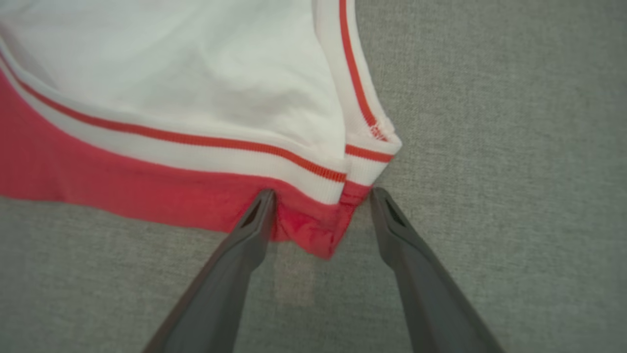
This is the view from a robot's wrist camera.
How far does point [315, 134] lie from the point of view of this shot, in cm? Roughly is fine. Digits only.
10
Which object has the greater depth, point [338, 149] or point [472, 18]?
point [472, 18]
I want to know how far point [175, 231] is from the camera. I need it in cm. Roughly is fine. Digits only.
10
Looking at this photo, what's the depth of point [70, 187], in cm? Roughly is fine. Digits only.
11
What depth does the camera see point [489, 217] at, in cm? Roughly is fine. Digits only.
10
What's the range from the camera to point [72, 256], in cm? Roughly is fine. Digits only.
10
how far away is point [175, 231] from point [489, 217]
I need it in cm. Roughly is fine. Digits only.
13
